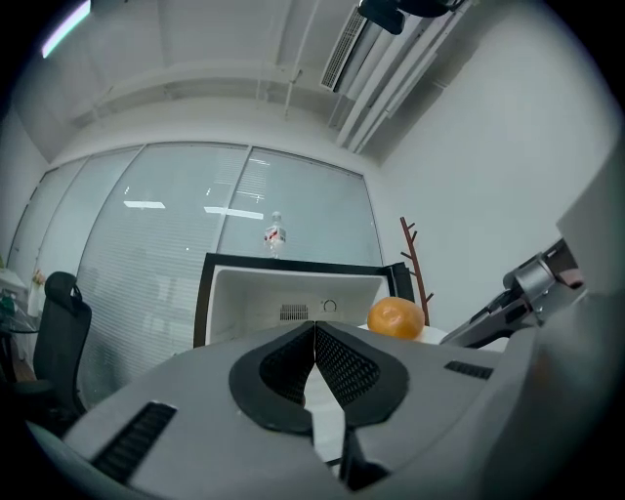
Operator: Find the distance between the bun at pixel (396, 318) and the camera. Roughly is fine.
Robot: 151 mm.
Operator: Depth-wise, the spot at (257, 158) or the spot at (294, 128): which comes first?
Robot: The spot at (257, 158).
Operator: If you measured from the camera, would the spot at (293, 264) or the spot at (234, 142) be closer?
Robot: The spot at (293, 264).
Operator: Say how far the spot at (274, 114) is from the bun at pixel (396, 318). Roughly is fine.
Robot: 2069 mm.
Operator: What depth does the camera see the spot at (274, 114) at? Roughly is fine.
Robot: 1310 mm.
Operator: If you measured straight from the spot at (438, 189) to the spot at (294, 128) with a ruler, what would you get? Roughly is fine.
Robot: 1474 mm.
